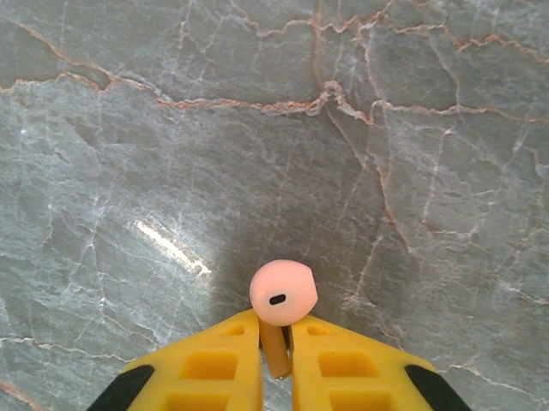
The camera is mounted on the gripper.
### Quick one: depth of point column 181, row 182? (Unit: m) Digits only.
0.087

### How far away does point column 341, row 140 sit from the point where this was shot? (Unit: m) Digits only.
0.081

### How far off is point column 395, row 317 from whoever took this picture? (Unit: m) Digits only.
0.090

### ok so point column 71, row 346 and point column 304, row 359, which one is further away from the camera in this shot
point column 71, row 346

### distance camera point column 394, row 137
(Unit: m) Digits only.
0.080

### Please estimate how far point column 341, row 140 lies from point column 255, row 312. (Unit: m) Digits only.
0.047

### depth from camera for point column 255, row 312
(Unit: m) Digits only.
0.082

